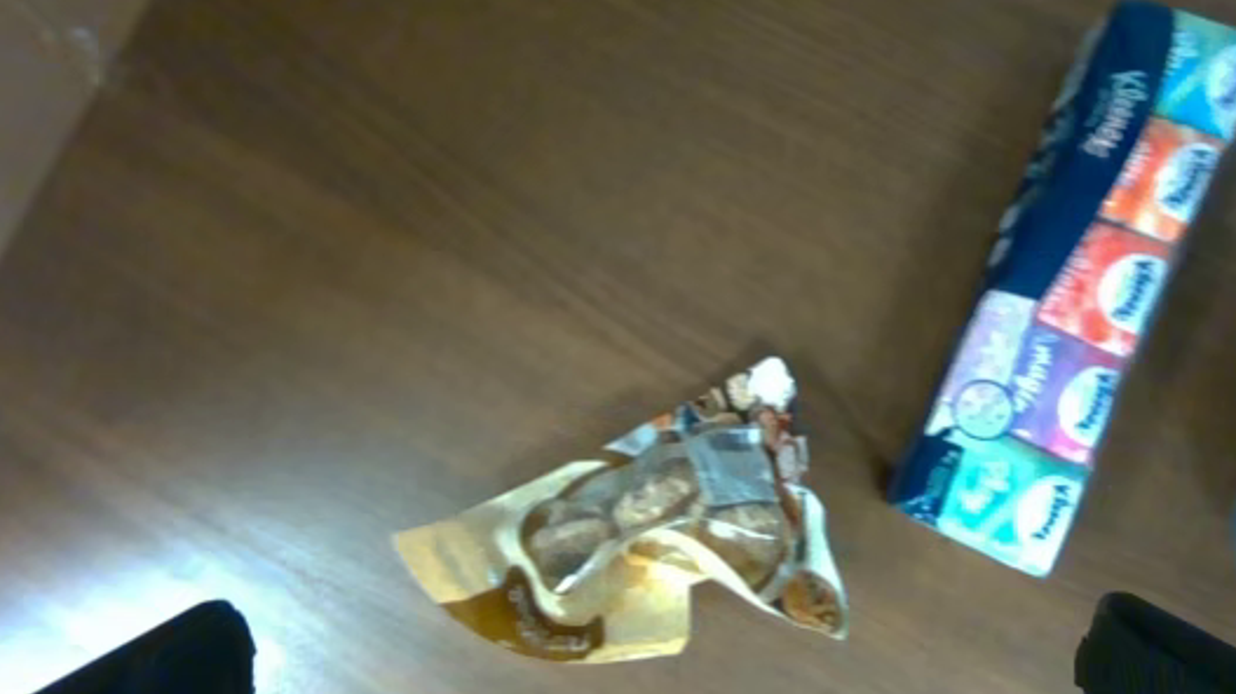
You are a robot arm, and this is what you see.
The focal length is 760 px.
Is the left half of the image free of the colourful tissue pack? yes
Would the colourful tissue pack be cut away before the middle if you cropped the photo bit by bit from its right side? yes
